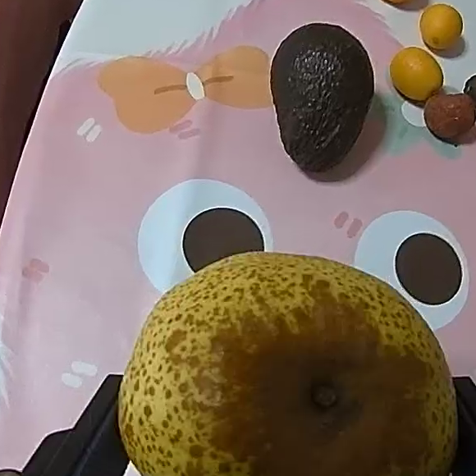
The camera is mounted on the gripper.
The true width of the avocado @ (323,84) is 5.4 centimetres.
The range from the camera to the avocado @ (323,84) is 24.3 centimetres.
